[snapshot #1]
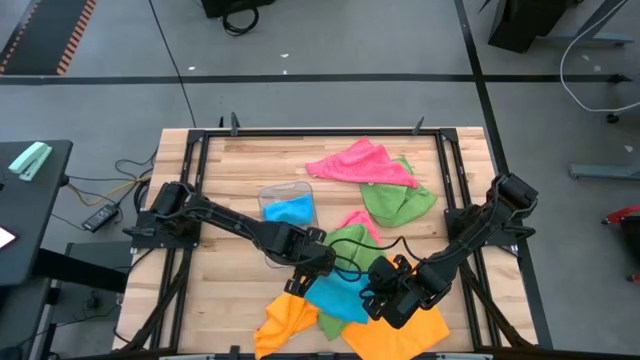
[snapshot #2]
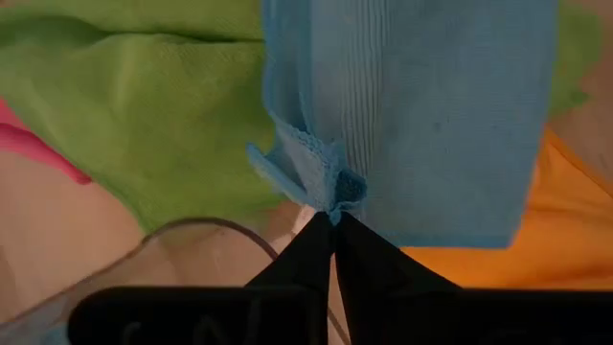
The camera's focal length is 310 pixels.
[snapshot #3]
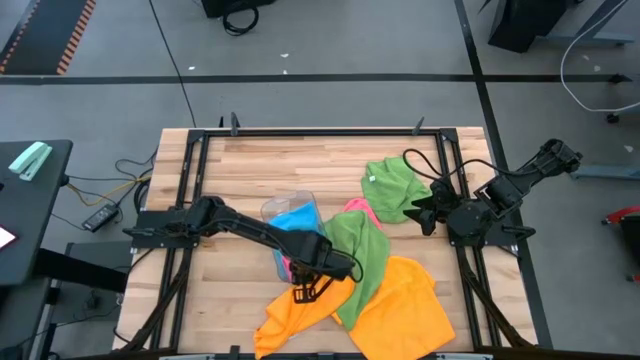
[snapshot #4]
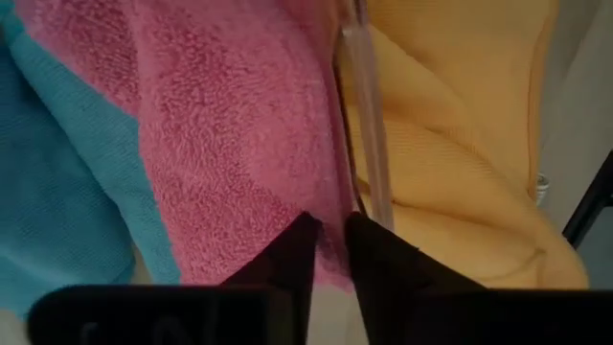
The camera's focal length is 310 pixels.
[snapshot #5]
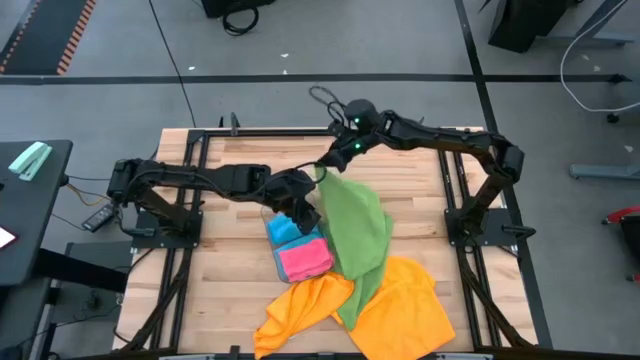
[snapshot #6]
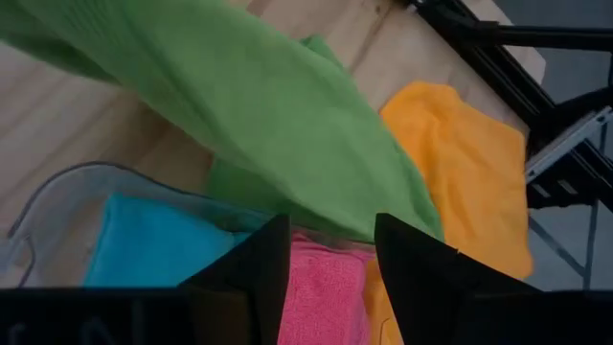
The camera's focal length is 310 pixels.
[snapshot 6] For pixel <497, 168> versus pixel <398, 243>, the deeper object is pixel <497, 168>.
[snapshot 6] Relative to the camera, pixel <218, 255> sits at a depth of 23.3cm.
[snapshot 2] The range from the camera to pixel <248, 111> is 18.3cm.
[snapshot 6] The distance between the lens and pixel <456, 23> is 47.0cm.
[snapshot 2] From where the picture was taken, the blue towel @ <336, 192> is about 11.0cm away.
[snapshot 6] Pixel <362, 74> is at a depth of 40.1cm.
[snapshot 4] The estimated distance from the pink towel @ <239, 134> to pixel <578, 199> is 25.6cm.
